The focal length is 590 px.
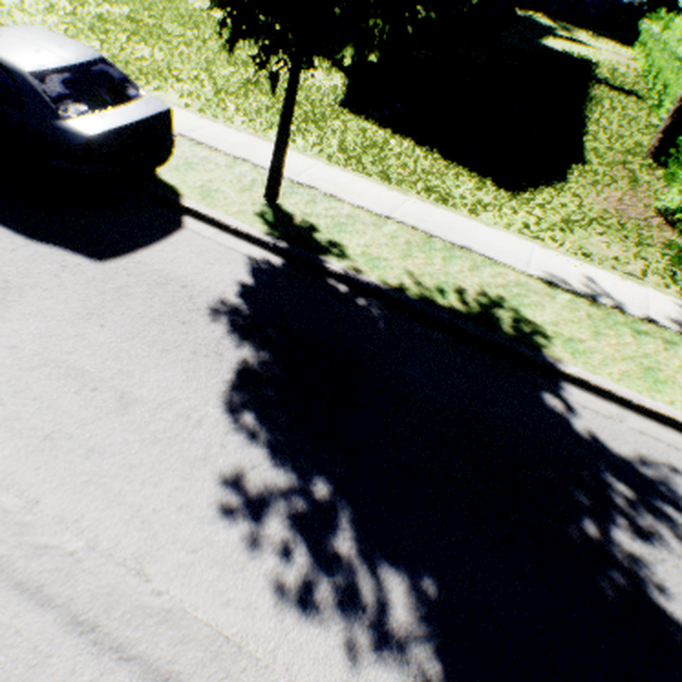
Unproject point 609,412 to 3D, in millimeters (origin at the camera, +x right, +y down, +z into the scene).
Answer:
(2959, 728, 6773)

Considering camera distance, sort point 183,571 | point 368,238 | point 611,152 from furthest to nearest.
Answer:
point 611,152, point 368,238, point 183,571

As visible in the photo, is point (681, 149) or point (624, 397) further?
point (681, 149)

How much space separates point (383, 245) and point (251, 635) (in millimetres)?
5547

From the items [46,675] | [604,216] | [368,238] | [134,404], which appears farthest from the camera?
[604,216]

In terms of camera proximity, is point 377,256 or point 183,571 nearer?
point 183,571

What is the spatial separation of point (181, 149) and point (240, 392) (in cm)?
559

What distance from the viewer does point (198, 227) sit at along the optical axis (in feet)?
25.4

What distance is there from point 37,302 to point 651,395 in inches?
268

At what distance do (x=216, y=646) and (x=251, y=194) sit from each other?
631 centimetres

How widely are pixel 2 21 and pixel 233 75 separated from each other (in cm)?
584

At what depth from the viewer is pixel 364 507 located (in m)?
4.95

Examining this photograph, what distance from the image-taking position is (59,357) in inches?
210

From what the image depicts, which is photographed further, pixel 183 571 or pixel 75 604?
pixel 183 571

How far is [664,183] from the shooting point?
1268 centimetres

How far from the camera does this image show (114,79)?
292 inches

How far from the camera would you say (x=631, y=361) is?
7500mm

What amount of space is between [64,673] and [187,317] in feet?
11.2

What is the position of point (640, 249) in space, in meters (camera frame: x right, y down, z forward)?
(5.46, -1.74, 10.77)

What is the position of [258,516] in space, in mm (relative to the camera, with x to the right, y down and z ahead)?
(-630, 1285, 4640)

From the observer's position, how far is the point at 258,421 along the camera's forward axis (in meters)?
5.36

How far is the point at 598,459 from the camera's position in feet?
20.0

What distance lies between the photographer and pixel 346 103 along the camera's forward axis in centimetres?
1358
